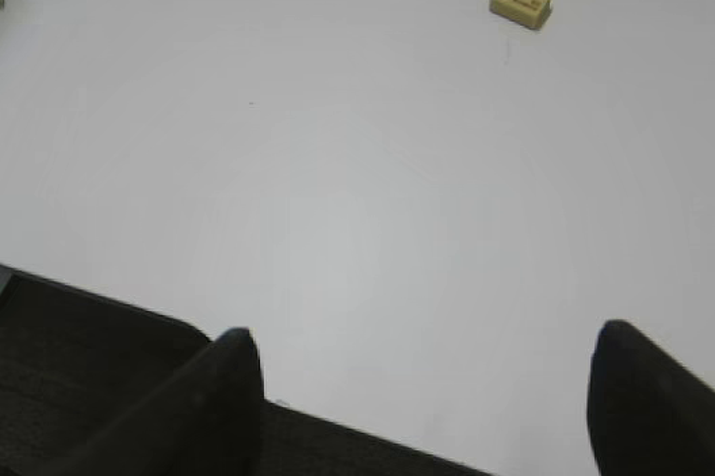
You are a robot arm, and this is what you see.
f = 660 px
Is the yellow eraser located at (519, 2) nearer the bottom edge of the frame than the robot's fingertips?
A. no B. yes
A
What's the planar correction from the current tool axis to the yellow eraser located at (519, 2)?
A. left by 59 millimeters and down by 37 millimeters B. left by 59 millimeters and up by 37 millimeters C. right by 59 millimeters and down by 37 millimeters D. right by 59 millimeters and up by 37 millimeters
D
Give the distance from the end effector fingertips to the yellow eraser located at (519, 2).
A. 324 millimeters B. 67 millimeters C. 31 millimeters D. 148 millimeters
A
